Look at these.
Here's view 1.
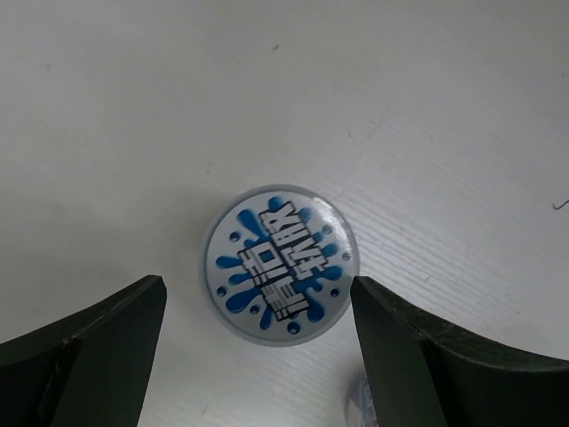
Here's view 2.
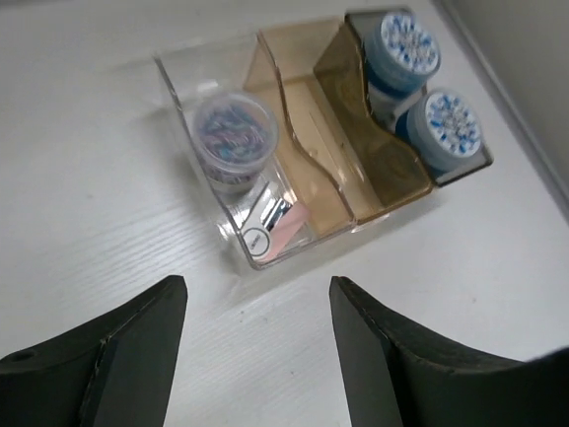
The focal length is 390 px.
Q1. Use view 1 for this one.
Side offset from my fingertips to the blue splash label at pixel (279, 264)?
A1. Right 0.9 centimeters.

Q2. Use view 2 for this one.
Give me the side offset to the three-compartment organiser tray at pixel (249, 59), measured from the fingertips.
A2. Left 1.1 centimeters.

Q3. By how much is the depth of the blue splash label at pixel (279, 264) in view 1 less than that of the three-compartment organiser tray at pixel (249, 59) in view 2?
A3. 15.7 centimeters.

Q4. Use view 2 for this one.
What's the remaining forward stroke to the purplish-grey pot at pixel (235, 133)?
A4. Roughly 14.6 centimeters.

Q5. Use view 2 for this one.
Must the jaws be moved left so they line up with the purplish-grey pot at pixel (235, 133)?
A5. Yes.

